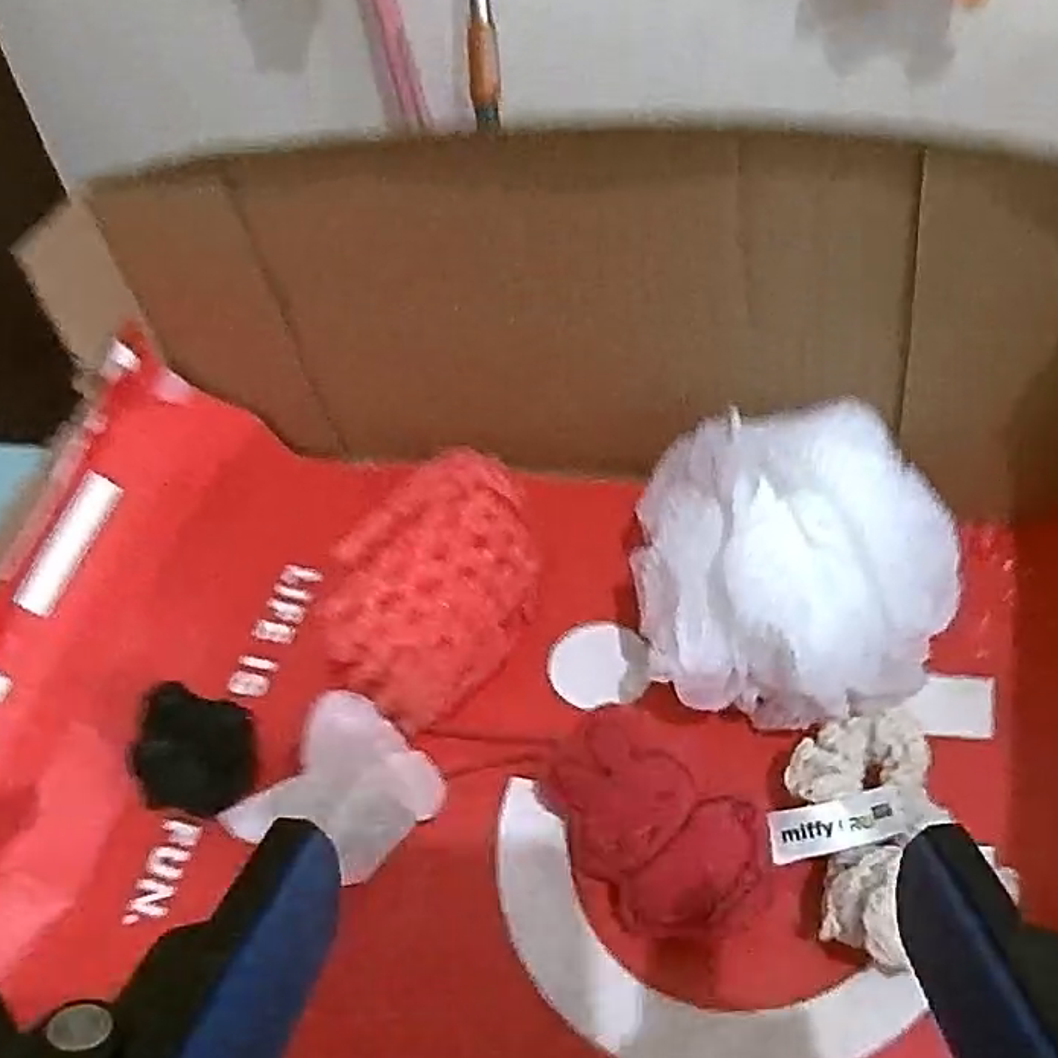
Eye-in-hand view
The distance from the camera to the label at column 860, row 819 comes out to 22.1 cm.
Going straight from the label at column 860, row 819 to the red knitted plush at column 430, row 600 covers 13.0 cm.
The span of the red knitted plush at column 430, row 600 from edge to edge is 7.3 cm.
